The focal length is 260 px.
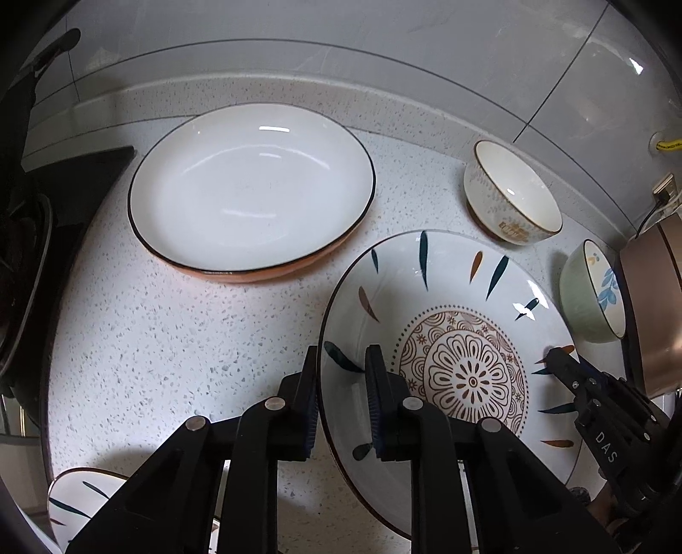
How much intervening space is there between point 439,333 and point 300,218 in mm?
130

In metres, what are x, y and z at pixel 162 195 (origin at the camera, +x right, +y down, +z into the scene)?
(-0.139, -0.071, 0.158)

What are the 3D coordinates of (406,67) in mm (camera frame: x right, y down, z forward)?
(69, -238, 202)

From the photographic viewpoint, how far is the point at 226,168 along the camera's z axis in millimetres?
182

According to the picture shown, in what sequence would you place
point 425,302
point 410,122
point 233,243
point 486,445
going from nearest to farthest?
point 486,445 < point 233,243 < point 425,302 < point 410,122

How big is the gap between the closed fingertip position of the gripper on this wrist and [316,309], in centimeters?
3.6

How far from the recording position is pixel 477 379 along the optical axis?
0.171 meters

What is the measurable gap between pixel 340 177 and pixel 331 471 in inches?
8.24

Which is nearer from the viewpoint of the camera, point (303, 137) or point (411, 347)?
point (411, 347)

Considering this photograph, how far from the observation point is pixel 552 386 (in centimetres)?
17.0

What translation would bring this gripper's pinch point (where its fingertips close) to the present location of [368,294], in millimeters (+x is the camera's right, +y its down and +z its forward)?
(17, -30, 35)

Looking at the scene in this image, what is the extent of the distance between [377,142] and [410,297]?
0.167 m

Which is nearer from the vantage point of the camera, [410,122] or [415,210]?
[415,210]

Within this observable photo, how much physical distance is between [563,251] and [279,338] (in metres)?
0.373

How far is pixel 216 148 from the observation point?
0.613 feet

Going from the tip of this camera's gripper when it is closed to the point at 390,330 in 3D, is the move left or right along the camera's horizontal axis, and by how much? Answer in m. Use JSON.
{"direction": "right", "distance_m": 0.032}

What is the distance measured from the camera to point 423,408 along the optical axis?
76 mm

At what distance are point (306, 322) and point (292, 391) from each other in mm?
58

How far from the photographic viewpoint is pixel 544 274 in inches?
9.09

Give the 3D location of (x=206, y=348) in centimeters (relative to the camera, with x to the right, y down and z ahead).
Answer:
(-7.6, 3.4, 13.0)

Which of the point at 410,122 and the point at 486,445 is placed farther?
the point at 410,122

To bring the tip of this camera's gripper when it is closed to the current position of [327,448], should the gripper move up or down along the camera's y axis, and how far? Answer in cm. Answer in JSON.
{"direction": "down", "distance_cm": 5.4}

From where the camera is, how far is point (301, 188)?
190 millimetres

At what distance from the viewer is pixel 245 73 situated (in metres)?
0.200

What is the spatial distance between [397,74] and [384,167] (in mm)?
122

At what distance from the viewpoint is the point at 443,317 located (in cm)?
19.0

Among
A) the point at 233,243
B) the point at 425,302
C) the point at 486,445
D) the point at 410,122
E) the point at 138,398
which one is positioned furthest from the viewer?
the point at 410,122
